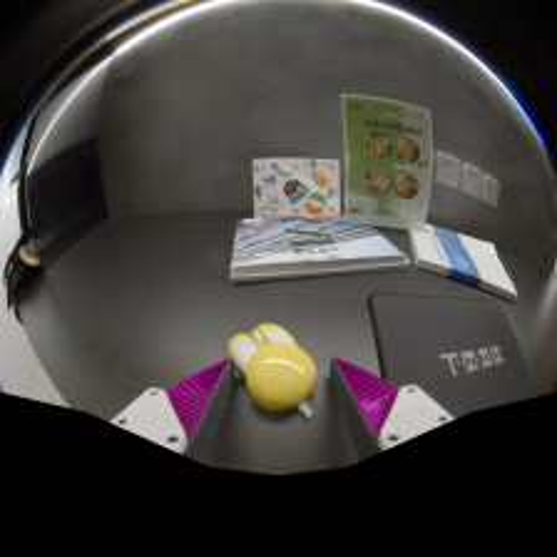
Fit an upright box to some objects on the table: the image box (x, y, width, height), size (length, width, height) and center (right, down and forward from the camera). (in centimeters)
- yellow rabbit-shaped mouse: [229, 323, 89, 95]; [8.3, 5.4, 5.3]; [-0.4, 8.1, 17.2] cm

